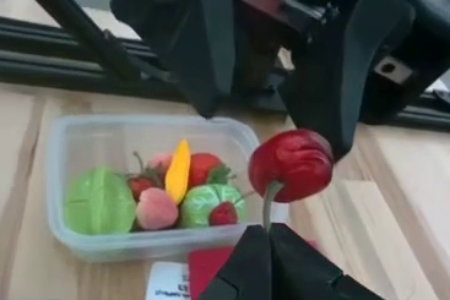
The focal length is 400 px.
the small round red toy fruit at (x=291, y=161) grasp width ... 2.6 cm
the small round red toy fruit at (x=291, y=161) depth estimate ... 11.5 cm
